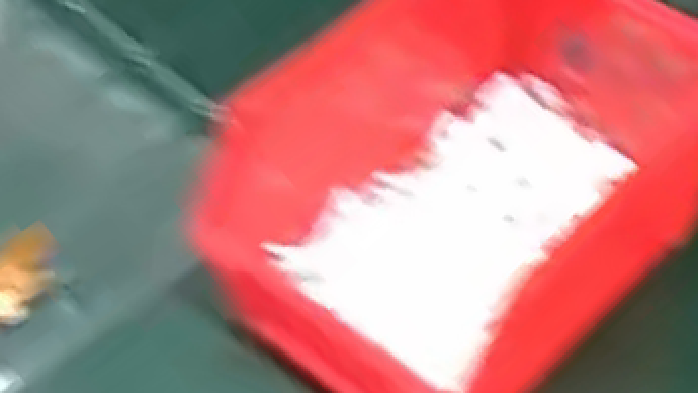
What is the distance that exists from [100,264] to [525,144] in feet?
0.488

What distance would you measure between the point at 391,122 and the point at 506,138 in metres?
0.049

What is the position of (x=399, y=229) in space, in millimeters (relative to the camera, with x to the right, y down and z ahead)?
(16, 11, 455)

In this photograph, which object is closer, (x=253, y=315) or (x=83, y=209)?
(x=253, y=315)

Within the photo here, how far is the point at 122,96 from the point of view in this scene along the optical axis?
0.507 meters

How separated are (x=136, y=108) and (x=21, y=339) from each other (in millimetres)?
100

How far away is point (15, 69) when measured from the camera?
515 millimetres

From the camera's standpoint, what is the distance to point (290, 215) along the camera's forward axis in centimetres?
44.2

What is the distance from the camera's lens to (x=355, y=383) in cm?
39.4

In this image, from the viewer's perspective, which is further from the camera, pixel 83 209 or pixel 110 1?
pixel 110 1

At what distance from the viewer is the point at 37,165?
49.3 cm

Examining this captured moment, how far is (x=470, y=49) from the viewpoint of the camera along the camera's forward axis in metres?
0.452

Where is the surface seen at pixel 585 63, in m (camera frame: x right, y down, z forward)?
(0.077, -0.043, 0.457)

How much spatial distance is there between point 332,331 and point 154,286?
77mm

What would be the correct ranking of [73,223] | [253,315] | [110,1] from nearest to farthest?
1. [253,315]
2. [73,223]
3. [110,1]

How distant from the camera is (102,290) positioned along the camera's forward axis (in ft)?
1.486

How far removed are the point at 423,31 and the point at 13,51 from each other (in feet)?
0.545

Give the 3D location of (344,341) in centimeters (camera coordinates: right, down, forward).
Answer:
(-0.1, 4.0, 39.3)

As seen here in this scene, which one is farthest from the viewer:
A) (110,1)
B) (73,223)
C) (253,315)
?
(110,1)

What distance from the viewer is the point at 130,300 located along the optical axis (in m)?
0.448

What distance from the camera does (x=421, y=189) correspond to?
46.5 cm

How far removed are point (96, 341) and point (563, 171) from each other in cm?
16.6

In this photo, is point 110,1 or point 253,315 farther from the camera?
point 110,1
